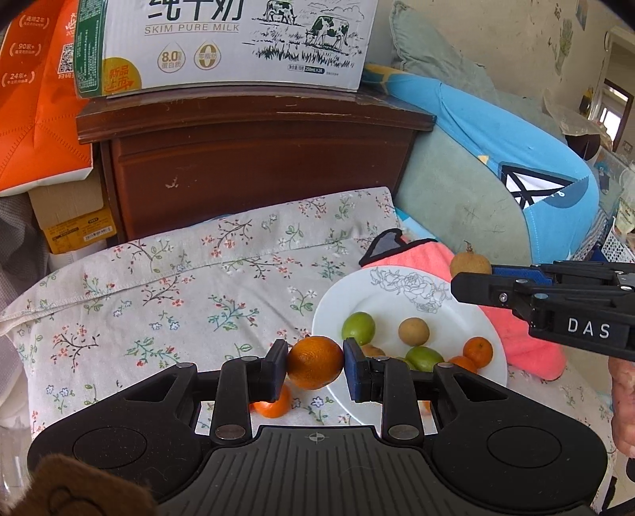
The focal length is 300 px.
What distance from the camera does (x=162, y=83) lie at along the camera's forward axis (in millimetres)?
235

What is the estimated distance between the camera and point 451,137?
40.1 centimetres

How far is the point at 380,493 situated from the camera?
0.041m

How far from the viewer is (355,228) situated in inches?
16.24

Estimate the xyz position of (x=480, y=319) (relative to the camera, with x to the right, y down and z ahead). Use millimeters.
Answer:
(180, 51, 293)

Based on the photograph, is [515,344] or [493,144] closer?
[515,344]

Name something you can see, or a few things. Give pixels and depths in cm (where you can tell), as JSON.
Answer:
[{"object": "floral cloth", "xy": [178, 285], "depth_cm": 28.2}, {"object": "dark wooden cabinet", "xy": [254, 166], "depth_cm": 32.5}, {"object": "pink towel", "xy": [516, 337], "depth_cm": 28.1}, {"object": "white plate", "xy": [397, 301], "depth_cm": 30.9}, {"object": "milk carton box", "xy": [222, 43], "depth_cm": 24.0}, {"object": "orange box", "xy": [35, 103]}]

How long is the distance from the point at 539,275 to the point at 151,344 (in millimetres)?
300

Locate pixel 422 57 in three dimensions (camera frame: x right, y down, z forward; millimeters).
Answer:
(256, -533, 550)

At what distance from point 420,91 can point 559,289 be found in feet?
1.475

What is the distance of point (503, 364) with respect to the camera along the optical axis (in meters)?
0.249

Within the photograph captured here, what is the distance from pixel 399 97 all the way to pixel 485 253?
31.4 centimetres

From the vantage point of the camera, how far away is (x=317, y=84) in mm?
336

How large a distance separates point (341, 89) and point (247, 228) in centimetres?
24.1

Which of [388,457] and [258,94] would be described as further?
[258,94]

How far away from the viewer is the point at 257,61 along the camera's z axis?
27.6 cm

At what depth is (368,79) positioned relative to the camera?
1.635ft
